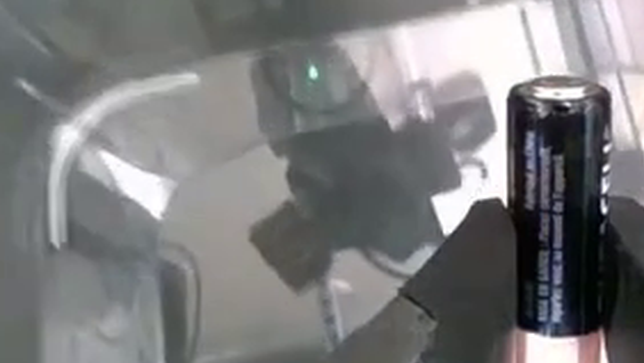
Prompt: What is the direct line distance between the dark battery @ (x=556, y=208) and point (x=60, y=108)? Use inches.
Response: 6.6 inches

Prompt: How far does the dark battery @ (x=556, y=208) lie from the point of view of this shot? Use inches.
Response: 3.7 inches

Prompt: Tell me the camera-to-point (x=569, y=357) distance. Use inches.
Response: 3.8 inches

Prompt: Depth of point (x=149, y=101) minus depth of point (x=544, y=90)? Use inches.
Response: 5.0 inches

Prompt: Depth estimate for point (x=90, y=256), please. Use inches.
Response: 8.3 inches

